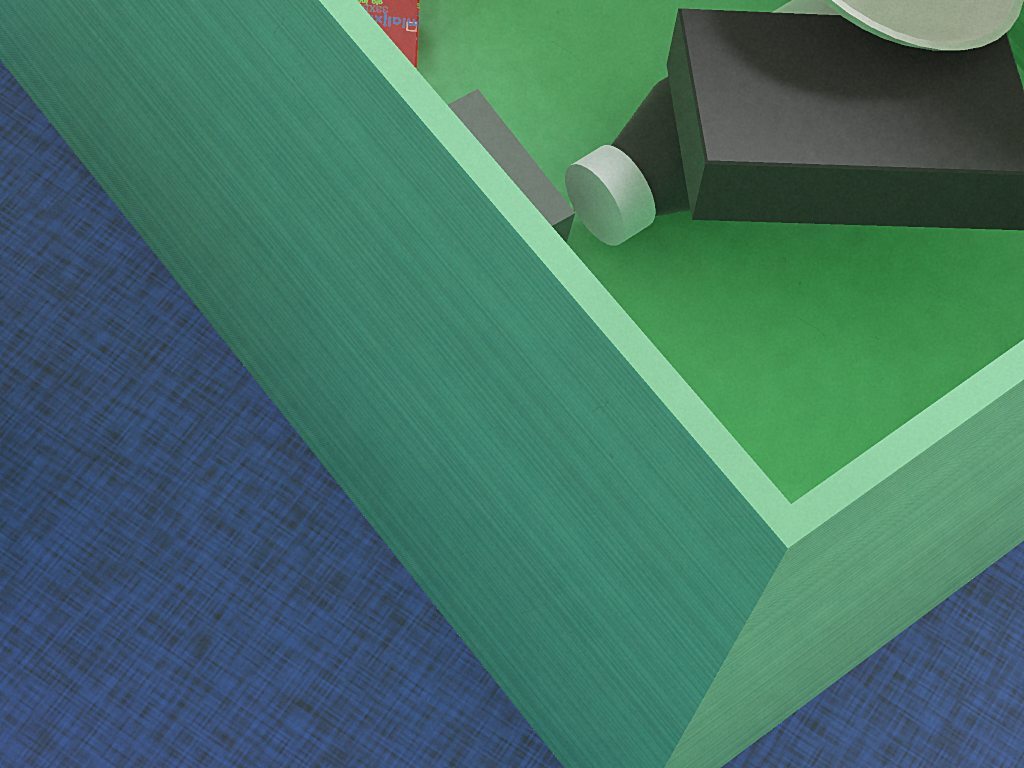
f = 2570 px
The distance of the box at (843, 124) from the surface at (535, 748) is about 21.1 cm.
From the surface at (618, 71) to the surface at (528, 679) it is 23.5 cm.
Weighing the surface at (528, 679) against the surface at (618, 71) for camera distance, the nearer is the surface at (528, 679).
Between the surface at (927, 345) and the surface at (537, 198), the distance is 14.8 cm.
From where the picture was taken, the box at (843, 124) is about 78.6 cm away.
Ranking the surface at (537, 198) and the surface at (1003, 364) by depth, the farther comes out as the surface at (537, 198).
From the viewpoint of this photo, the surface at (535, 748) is 77.3 cm away.
